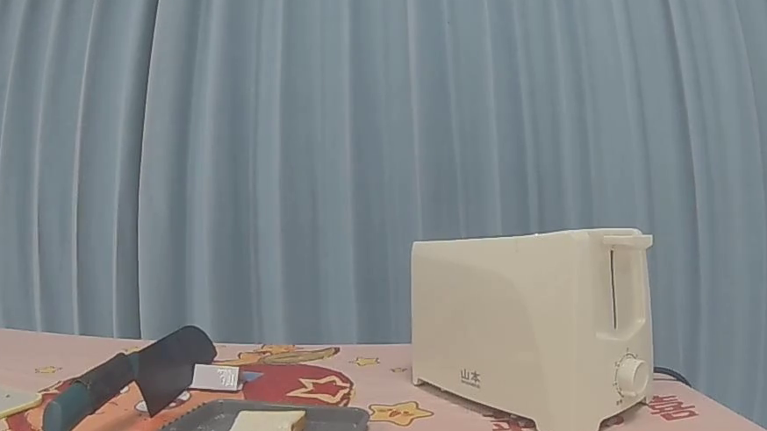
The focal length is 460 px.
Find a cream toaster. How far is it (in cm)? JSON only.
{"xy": [539, 328], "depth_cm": 34.3}
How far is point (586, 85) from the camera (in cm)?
121.5
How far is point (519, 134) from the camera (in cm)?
122.0
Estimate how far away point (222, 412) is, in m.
0.39
